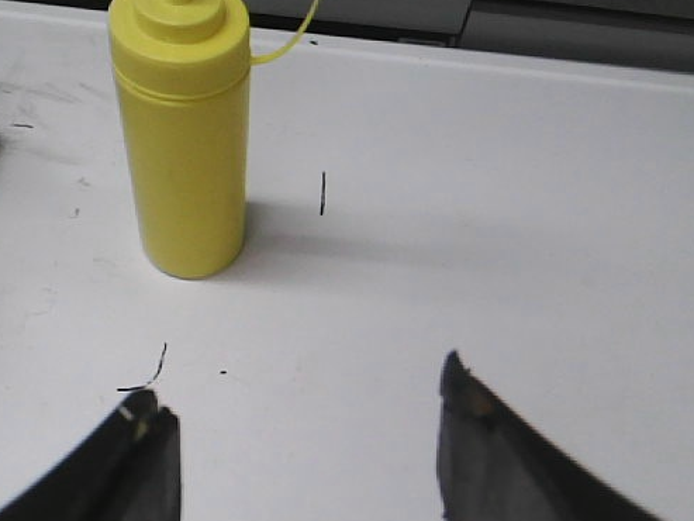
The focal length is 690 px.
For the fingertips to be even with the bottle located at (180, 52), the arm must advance 197mm.
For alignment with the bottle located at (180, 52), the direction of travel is left.
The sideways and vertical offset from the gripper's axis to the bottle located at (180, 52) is 50mm left and 44mm up.
